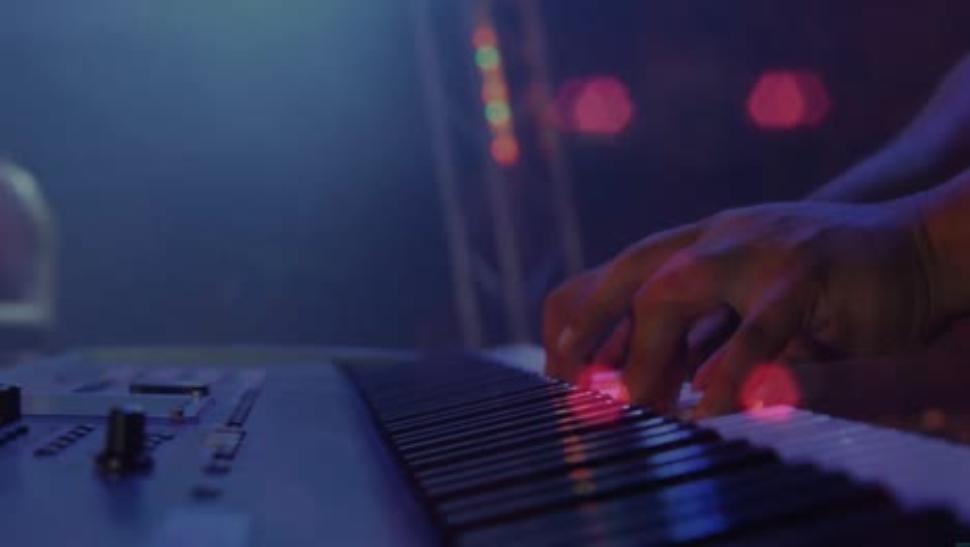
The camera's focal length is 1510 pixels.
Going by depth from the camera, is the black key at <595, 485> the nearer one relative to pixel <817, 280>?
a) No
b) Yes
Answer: b) Yes
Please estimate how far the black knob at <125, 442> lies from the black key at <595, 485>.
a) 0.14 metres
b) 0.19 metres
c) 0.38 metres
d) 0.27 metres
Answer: a) 0.14 metres
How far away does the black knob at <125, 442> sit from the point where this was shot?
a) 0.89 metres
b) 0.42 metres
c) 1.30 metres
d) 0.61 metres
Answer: b) 0.42 metres
